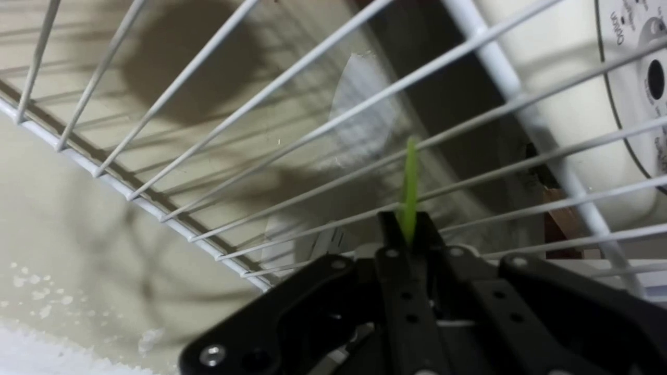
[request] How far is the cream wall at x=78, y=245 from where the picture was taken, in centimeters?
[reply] 25.8 cm
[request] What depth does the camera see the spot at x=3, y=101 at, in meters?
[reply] 0.223 m
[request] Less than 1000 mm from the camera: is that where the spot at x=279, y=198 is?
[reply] Yes
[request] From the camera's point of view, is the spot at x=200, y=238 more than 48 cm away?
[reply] No
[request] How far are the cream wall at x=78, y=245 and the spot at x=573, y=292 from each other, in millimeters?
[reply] 284 mm
